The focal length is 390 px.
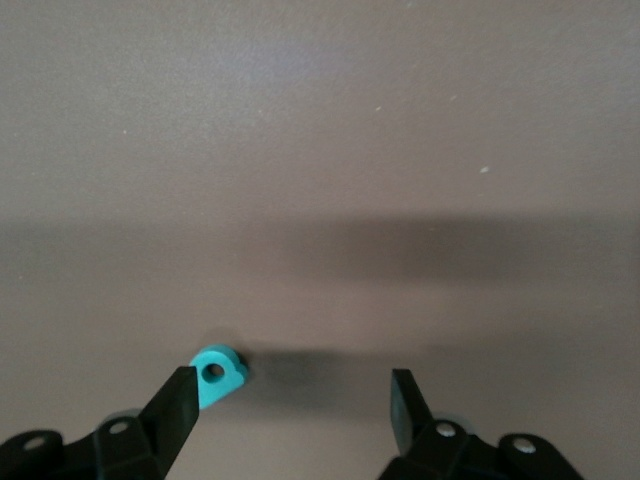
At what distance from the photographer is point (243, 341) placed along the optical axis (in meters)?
0.191

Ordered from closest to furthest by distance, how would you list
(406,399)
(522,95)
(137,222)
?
(406,399)
(522,95)
(137,222)

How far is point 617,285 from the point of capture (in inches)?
6.84

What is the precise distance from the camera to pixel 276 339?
0.190 meters

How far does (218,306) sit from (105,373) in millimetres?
74

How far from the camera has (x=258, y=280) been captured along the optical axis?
18.4 centimetres

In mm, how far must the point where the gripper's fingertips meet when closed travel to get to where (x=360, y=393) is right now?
45

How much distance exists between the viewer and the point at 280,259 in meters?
0.181

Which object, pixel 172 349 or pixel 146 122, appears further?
pixel 172 349

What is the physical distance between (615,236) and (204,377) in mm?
200

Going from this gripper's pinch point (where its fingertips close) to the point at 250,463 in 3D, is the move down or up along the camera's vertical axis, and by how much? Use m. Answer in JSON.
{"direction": "down", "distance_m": 0.059}

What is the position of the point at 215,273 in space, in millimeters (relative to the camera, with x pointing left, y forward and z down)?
(51, 185, 15)

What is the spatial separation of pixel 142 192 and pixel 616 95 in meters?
0.209

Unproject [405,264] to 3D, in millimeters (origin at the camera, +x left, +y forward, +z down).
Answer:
(-38, 178, 11)

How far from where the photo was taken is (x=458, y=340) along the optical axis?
0.603ft

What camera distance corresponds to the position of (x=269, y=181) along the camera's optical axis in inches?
6.86

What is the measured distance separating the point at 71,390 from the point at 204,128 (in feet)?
0.511

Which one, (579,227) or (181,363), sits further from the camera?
(181,363)

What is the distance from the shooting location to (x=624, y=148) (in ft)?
0.531

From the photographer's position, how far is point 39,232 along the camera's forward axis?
7.33 inches

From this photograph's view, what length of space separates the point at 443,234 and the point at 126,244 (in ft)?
0.489

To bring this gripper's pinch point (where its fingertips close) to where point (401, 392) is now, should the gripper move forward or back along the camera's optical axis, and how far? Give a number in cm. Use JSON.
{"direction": "back", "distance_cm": 3.4}

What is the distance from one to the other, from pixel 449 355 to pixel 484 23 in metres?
0.147

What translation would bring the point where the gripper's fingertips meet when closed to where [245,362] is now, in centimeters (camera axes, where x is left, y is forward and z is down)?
(2.8, 3.0, 0.1)

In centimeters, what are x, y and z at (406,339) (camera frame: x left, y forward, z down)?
(-4.0, 18.6, 4.7)

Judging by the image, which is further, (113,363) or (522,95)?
(113,363)

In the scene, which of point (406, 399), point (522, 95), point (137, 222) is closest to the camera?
point (406, 399)
